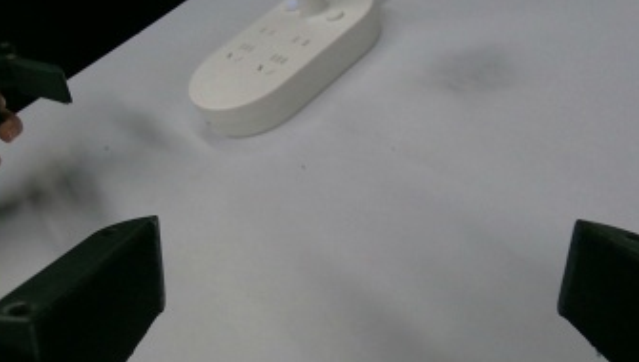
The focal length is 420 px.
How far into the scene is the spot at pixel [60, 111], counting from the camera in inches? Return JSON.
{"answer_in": 18.1}
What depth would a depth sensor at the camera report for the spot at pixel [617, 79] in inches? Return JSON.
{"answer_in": 9.7}
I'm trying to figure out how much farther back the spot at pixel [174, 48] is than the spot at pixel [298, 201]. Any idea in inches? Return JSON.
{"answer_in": 8.2}
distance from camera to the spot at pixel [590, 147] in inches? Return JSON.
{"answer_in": 8.7}
